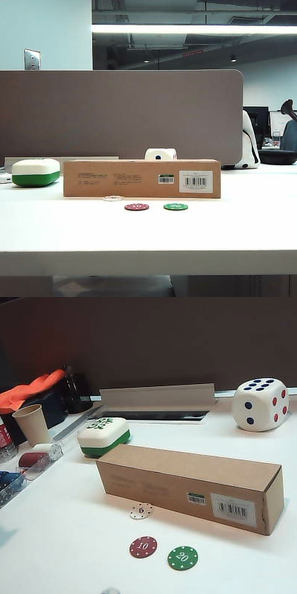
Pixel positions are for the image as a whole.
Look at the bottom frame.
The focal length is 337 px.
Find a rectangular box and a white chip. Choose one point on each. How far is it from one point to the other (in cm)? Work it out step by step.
Rectangular box: at (193, 484), depth ≈ 45.9 cm
White chip: at (141, 510), depth ≈ 53.4 cm
Offset in the image plane ≈ 8.4 cm
Depth offset = 53.4 − 45.9 = 7.5 cm
Total distance = √(offset in the image plane² + depth offset²) = √(8.4² + 7.5²) = 11.3 cm
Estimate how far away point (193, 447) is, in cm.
67.4
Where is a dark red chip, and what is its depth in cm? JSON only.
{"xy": [143, 546], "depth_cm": 46.2}
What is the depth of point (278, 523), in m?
0.439
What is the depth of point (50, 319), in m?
1.005
